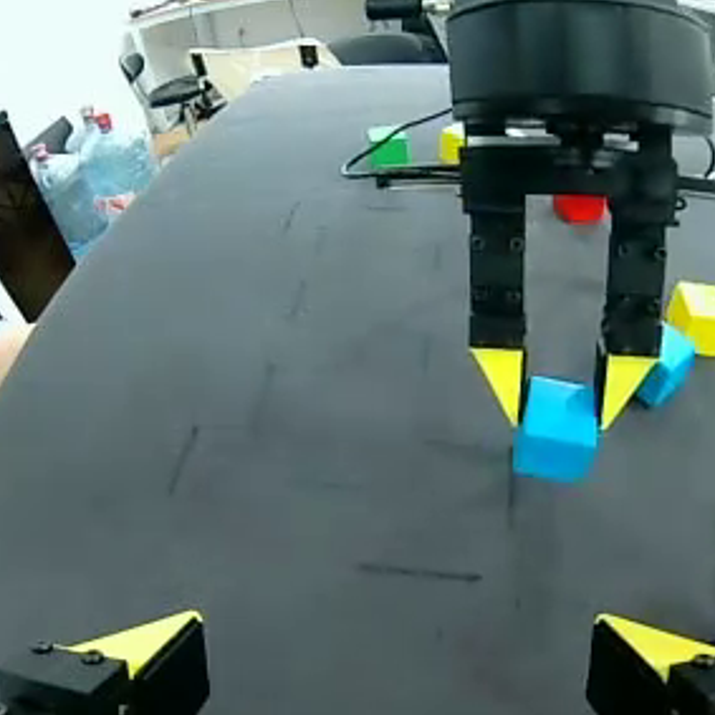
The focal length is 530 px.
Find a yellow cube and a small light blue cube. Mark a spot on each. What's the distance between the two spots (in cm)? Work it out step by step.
Yellow cube: at (701, 309), depth ≈ 25.7 cm
Small light blue cube: at (554, 448), depth ≈ 20.3 cm
Difference in the image plane ≈ 13.1 cm
Depth difference = 25.7 - 20.3 = 5.4 cm
Total distance = sqrt(difference in the image plane^2 + depth difference^2) = sqrt(13.1^2 + 5.4^2) = 14.2 cm
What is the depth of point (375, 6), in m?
0.14
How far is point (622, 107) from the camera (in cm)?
8.7
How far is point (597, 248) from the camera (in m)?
0.34
